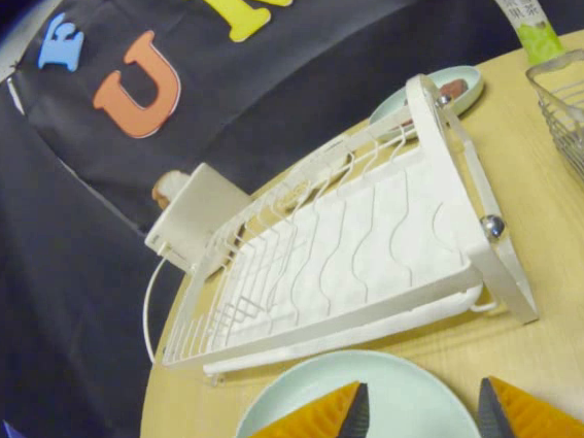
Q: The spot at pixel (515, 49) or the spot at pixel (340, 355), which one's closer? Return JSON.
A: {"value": "spot at pixel (340, 355)"}
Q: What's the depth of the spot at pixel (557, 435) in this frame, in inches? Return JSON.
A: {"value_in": 2.2}
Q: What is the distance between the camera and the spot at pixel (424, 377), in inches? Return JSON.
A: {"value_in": 6.3}
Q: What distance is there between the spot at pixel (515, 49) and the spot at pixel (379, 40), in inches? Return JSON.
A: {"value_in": 11.2}
